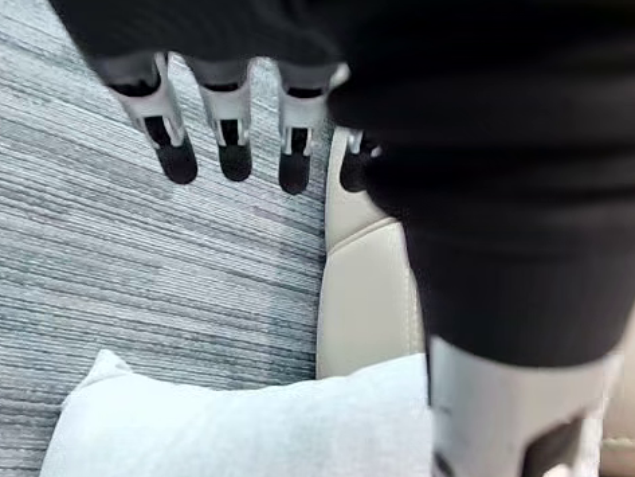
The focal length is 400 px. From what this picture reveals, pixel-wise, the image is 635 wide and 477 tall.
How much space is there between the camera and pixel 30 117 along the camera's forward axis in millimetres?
410

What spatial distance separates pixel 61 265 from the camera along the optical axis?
1.250ft

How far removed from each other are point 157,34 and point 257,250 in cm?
44.4

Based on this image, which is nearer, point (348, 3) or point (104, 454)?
point (348, 3)

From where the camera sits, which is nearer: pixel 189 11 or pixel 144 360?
pixel 189 11

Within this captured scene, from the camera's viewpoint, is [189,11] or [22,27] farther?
[22,27]

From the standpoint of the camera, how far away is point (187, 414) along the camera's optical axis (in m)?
0.232

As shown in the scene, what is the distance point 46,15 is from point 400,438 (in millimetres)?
563

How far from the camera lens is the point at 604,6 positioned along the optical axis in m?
0.035

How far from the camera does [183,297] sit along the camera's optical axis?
0.435 meters

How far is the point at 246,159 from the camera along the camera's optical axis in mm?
183

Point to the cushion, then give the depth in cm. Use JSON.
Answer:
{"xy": [254, 476], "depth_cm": 17.7}

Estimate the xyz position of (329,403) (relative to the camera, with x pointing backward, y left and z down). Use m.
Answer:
(-0.185, -0.005, 0.077)

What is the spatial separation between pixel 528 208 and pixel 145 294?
428 millimetres

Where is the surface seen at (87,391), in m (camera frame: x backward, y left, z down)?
(-0.329, 0.197, 0.131)

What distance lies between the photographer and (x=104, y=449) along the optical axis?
0.249m

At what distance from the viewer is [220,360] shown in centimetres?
43.6

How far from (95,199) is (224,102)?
13.86 inches
